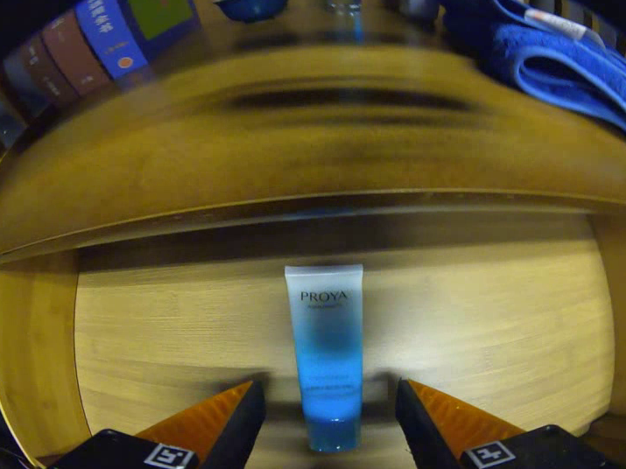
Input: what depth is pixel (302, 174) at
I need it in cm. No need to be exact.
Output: 8
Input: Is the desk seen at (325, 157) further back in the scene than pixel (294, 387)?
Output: No
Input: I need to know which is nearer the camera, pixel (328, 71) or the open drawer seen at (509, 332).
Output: pixel (328, 71)
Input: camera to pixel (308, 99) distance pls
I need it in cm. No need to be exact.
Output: 9
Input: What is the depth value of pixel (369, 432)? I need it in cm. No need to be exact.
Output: 14
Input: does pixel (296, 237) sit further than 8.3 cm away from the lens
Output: Yes
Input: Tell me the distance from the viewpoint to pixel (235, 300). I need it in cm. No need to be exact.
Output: 18
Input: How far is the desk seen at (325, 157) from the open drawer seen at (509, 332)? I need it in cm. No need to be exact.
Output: 18
